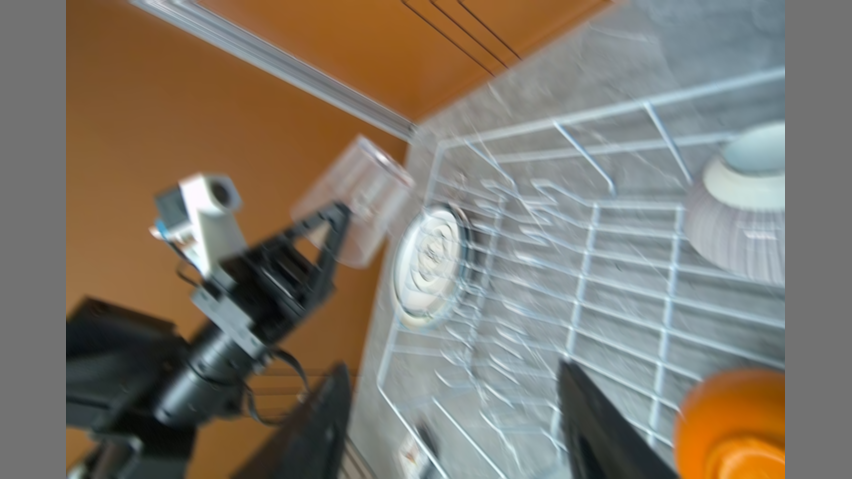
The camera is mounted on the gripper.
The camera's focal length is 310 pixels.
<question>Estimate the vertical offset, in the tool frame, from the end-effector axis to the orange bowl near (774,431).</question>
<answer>3.5 inches down</answer>
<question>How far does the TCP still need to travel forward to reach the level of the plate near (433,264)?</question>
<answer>14.5 inches</answer>
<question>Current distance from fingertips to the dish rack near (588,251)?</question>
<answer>11.3 inches</answer>
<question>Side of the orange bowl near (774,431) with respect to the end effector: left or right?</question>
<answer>right</answer>
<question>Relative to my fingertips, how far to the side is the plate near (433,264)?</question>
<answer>1.2 inches left</answer>
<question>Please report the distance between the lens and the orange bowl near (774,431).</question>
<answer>6.5 inches</answer>
